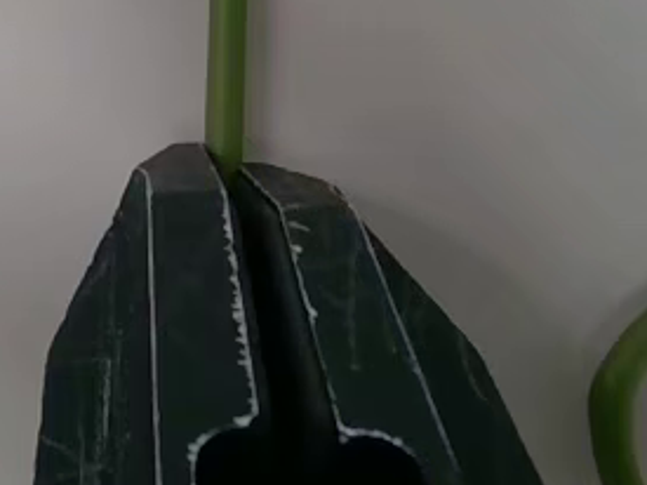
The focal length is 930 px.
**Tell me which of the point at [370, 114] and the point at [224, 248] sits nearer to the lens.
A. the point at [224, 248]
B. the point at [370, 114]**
A

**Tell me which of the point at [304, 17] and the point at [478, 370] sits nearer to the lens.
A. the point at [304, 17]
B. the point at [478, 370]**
B

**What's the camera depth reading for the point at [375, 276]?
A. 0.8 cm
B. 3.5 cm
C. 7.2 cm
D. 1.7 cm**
C

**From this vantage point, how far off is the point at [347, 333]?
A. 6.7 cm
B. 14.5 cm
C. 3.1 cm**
A

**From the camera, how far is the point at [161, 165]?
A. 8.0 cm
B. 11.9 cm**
A

